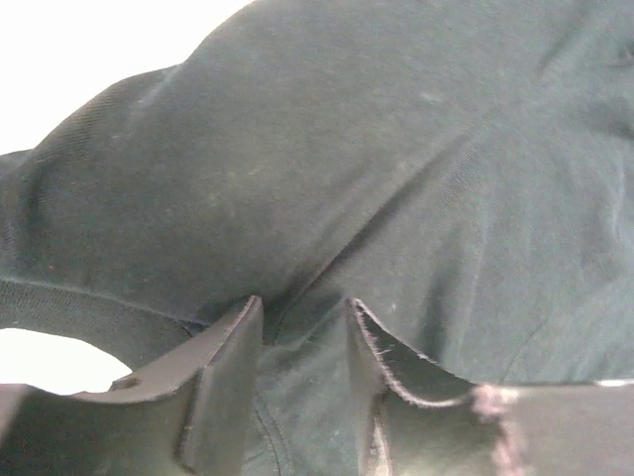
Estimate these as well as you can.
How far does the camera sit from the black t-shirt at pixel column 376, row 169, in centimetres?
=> 15.0 cm.
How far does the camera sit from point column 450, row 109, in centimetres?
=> 15.6 cm.
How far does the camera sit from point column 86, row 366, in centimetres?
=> 13.6 cm.
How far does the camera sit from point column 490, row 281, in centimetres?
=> 19.5 cm.
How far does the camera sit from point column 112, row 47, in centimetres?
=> 10.5 cm.
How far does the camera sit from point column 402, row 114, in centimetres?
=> 14.8 cm.
